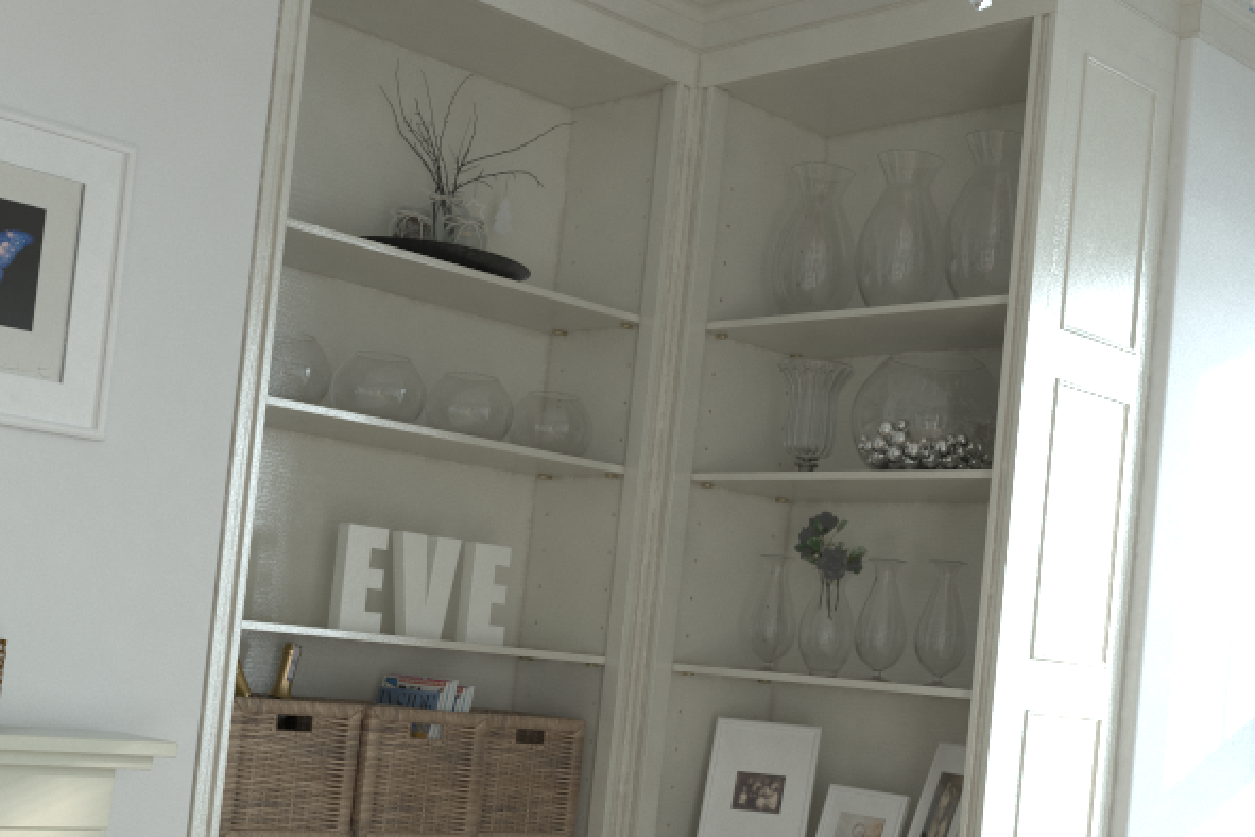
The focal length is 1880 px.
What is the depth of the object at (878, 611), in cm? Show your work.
Edges: (879, 557), (879, 679)
Actual span ≈ 24.8 cm
Apparent span = 679 - 557 = 122 px
Distance from the camera = focal length · actual span / apparent span = 1880 · 24.8 / 122 = 382.2 cm
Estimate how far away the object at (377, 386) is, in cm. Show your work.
Edges: (334, 376), (426, 392)
Actual span ≈ 18.5 cm
Apparent span = √((426 - 334)² + (392 - 376)²) = 93 px
Distance from the camera = focal length · actual span / apparent span = 1880 · 18.5 / 93 = 374.0 cm
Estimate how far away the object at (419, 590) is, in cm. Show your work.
Edges: (333, 574), (508, 595)
Actual span ≈ 35.4 cm
Apparent span = √((508 - 333)² + (595 - 574)²) = 176 px
Distance from the camera = focal length · actual span / apparent span = 1880 · 35.4 / 176 = 378.1 cm
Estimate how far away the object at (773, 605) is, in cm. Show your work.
Edges: (776, 554), (767, 669)
Actual span ≈ 25.0 cm
Apparent span = √((776 - 767)² + (669 - 554)²) = 115 px
Distance from the camera = focal length · actual span / apparent span = 1880 · 25.0 / 115 = 408.7 cm
